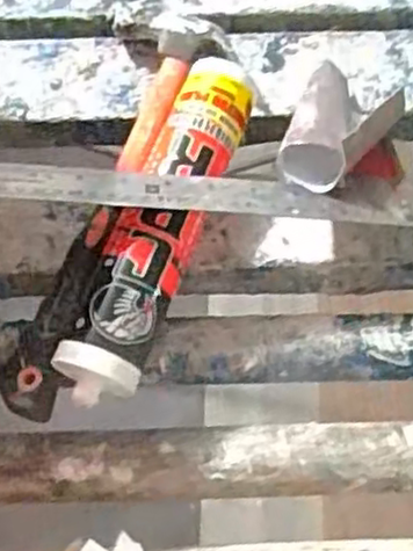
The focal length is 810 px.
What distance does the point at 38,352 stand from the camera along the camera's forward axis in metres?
0.492

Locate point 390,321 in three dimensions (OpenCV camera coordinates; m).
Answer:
(0.112, 0.028, 0.492)

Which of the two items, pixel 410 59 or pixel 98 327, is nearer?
pixel 98 327

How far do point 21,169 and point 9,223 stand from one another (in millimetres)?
82

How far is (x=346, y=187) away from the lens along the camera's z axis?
19.15 inches

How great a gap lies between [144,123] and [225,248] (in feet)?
0.330

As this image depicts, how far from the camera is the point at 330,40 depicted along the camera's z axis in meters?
0.571

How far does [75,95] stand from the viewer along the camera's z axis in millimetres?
586

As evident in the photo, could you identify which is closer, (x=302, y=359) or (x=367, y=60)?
(x=302, y=359)

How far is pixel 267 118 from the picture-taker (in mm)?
563

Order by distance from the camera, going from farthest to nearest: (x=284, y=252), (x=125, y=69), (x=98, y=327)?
(x=125, y=69)
(x=284, y=252)
(x=98, y=327)

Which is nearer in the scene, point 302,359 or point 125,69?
point 302,359

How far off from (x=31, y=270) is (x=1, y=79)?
0.153 meters

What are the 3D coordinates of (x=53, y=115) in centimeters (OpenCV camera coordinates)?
(-10.9, -11.4, 58.3)

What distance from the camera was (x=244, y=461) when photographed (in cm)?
48.5

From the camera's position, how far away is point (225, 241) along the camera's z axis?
52.5 centimetres

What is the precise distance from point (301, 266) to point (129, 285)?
114 millimetres

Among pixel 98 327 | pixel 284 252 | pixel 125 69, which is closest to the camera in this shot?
pixel 98 327

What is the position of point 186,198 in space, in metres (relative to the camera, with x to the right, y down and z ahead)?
(-0.012, -0.044, 0.469)

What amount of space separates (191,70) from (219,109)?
40 mm

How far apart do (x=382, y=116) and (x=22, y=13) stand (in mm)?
288

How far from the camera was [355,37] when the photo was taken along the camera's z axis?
569mm

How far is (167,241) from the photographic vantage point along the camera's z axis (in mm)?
474
